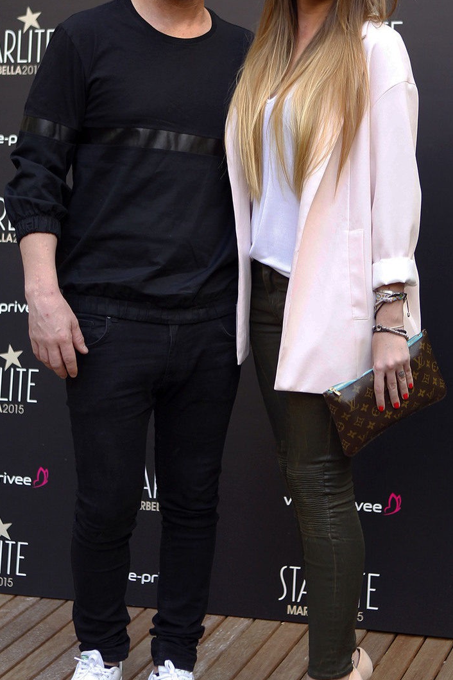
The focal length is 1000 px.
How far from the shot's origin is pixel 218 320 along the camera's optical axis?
86.1 inches

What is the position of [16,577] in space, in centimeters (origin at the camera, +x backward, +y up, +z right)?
(-307, -72, -64)

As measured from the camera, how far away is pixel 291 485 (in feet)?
6.93

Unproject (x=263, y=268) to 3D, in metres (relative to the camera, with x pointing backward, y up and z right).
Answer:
(-2.10, 0.15, 0.08)

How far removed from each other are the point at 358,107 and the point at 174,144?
0.42 meters

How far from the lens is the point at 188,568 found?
230 cm

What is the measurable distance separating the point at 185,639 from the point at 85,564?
0.31 meters

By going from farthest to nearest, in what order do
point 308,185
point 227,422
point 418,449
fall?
point 418,449 > point 227,422 > point 308,185

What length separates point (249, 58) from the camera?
211cm

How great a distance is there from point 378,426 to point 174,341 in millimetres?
472

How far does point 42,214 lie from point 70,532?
50.5 inches

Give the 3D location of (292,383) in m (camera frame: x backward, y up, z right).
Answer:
(-1.99, -0.09, 0.13)

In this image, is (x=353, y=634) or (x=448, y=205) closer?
(x=353, y=634)

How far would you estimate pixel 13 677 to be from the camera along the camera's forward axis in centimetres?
251

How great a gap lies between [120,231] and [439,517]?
1274 mm

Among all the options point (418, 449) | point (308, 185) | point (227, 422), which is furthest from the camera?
point (418, 449)

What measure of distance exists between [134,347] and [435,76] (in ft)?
3.84

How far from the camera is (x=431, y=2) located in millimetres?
2635

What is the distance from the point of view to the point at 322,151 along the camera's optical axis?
1916 mm

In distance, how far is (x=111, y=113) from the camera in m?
2.08

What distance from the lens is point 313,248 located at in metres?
1.96

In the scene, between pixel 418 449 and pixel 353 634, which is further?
pixel 418 449

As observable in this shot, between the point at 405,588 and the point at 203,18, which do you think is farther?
the point at 405,588
